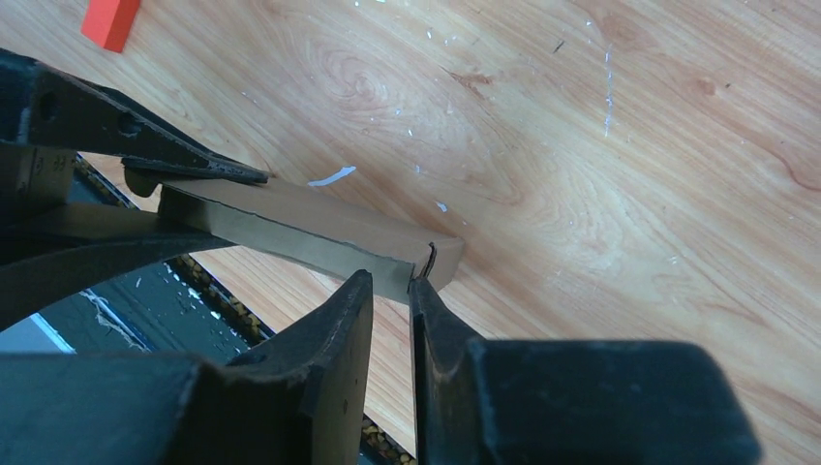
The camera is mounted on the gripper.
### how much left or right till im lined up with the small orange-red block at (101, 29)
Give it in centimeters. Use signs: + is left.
20.4

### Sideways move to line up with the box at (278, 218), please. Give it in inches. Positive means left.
1.9

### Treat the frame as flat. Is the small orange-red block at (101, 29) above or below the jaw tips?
above

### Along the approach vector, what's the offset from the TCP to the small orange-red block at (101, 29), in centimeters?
20.3

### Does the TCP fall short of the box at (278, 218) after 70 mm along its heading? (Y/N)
N

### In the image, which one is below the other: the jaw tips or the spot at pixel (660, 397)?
the spot at pixel (660, 397)

